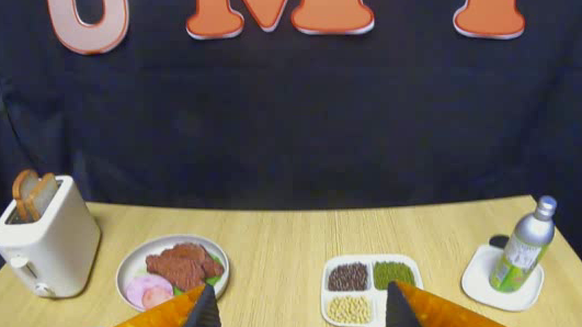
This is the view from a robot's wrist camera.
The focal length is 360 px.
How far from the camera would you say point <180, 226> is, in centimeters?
68.6 cm.

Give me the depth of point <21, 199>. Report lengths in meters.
0.465 m.

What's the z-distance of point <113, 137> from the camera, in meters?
0.820 m.

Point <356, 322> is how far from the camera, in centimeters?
44.0 cm.

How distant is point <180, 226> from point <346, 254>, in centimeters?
33.2 cm.

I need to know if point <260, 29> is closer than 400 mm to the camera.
Nope.

